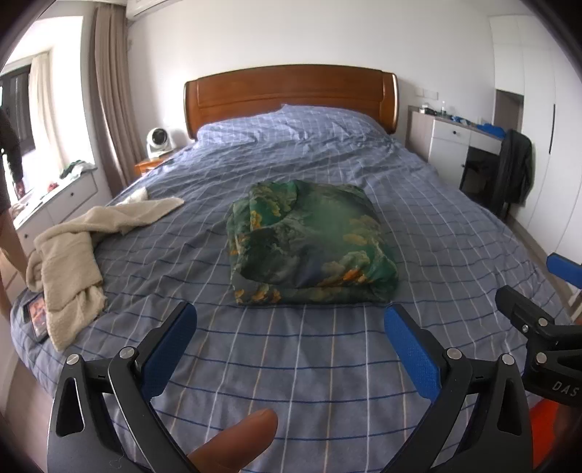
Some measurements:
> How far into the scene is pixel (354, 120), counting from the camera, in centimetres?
Its depth is about 133.0 cm.
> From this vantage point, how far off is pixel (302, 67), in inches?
Roughly 53.8 in from the viewpoint.
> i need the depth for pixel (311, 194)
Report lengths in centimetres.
Looks like 42.5 cm.
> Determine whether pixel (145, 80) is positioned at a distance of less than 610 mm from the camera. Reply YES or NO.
NO
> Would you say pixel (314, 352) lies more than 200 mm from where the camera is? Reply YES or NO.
YES
